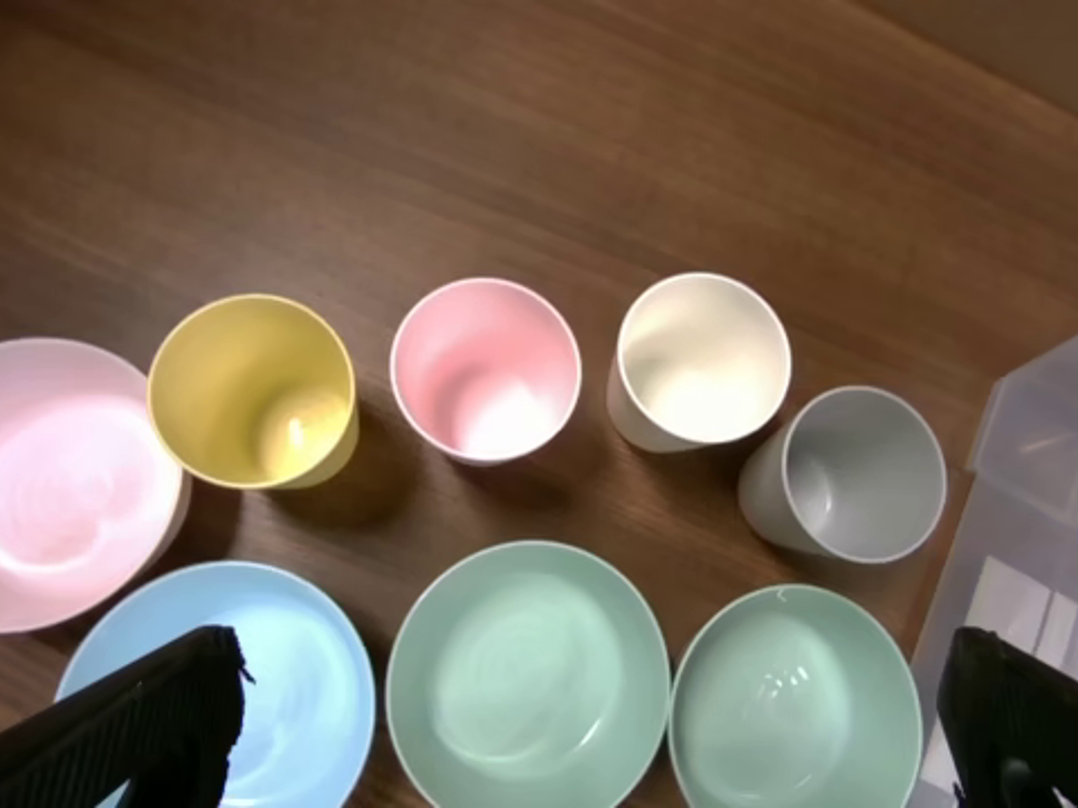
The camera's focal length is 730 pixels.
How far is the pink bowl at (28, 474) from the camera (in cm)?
32.0
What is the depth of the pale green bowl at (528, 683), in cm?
31.9
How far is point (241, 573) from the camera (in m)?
0.318
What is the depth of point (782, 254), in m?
0.426
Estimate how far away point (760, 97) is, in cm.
45.1
